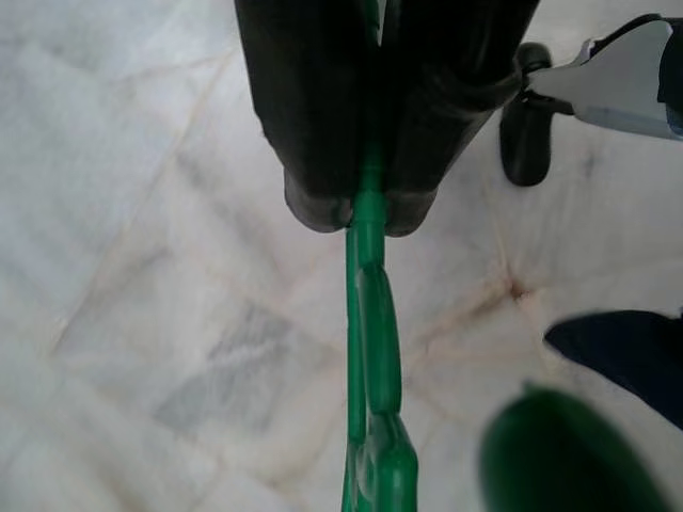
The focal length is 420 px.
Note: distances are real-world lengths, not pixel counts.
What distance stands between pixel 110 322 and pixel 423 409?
502 millimetres

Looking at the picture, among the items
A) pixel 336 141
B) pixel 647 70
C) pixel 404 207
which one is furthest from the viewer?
pixel 647 70

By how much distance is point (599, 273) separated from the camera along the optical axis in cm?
63.9

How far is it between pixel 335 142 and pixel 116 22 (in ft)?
2.28

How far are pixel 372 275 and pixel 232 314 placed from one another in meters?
0.61

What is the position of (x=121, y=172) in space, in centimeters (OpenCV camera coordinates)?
(-32.4, -13.5, 61.8)

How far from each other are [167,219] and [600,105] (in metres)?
0.56

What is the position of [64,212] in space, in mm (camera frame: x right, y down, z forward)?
(-412, -77, 625)

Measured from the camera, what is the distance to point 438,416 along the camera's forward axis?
666 mm

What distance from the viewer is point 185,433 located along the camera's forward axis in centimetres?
67.7

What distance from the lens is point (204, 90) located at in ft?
1.98

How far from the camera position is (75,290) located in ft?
2.11

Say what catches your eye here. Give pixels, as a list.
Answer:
- green hanger [368,352]

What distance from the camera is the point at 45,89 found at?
23.69 inches

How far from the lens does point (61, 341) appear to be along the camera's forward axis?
65.6 centimetres

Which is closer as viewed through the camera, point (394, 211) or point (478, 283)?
point (394, 211)

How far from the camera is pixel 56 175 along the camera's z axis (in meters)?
0.62

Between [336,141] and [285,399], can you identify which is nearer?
[336,141]
